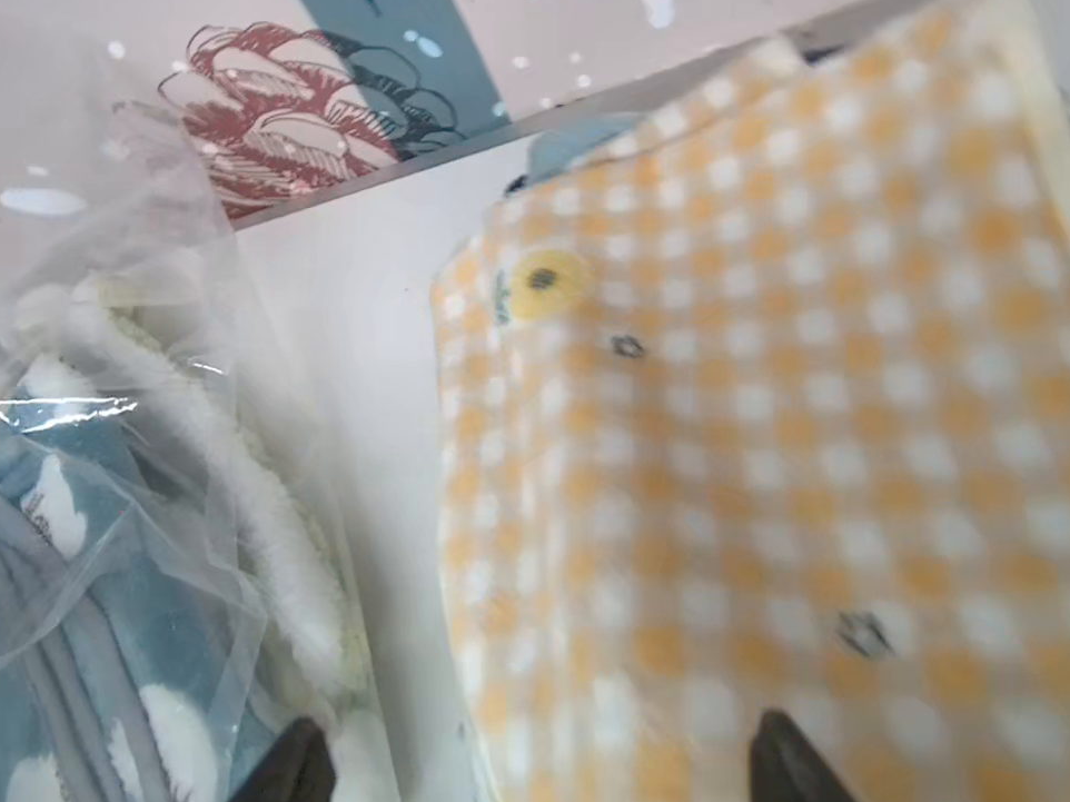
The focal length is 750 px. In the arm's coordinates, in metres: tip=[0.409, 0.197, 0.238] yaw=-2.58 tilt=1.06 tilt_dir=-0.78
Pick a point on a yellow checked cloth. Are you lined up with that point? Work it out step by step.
Yellow checked cloth: at (783, 416)
Going straight down, the gripper lands at: (694, 787)
Offset right in the picture ≈ 0.034 m
Offset up in the picture ≈ 0.099 m
Picture right, in the arm's axes = (cos(yaw), sin(yaw)) = (cos(-2.58), sin(-2.58)) = (-0.846, -0.533)
Picture up, in the arm's axes = (-sin(yaw), cos(yaw)) = (0.533, -0.846)
Move = offset right × picture right + offset up × picture up = 0.034 × (-0.846, -0.533) + 0.099 × (0.533, -0.846) = (0.024, -0.102) m
Goal = tip + move = (0.409, 0.197) + (0.024, -0.102) = (0.433, 0.095) m
Length of the move = √(0.024² + (-0.102)²) = 0.105 m
Lined up (within 0.02 m)? 0.105 ≥ 0.02, so no
